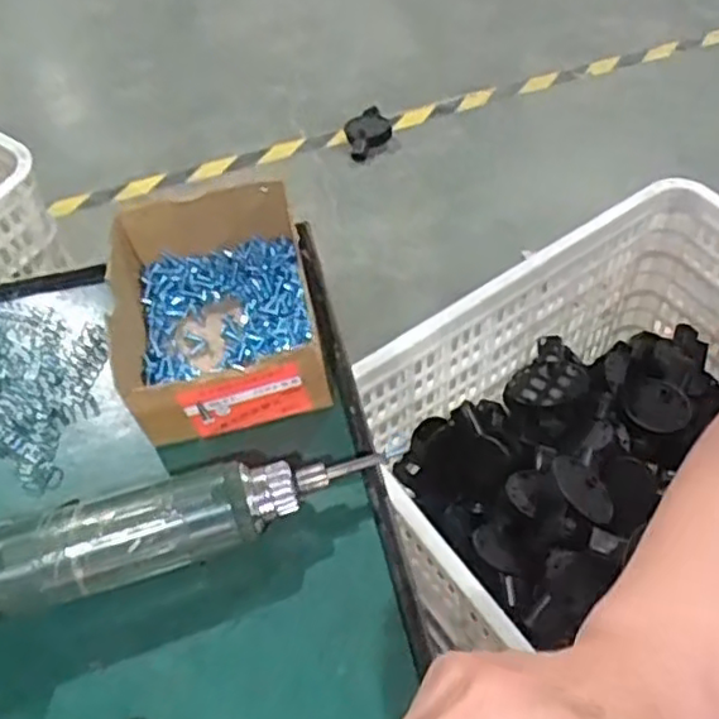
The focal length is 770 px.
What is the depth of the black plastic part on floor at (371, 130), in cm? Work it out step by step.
Edge pixels: (349, 155), (392, 123)
Physical size ≈ 12.9 cm
Size in the image = √((392 − 349)² + (155 − 123)²) = 54 px
Distance = focal length × physical size / size in the image = 770 × 12.9 / 54 = 183.9 cm
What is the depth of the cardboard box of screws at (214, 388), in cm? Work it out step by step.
Edge pixels: (175, 199), (228, 433)
Physical size ≈ 13.8 cm
Size in the image = √((228 − 175)² + (433 − 199)²) = 240 px
Distance = focal length × physical size / size in the image = 770 × 13.8 / 240 = 44.3 cm
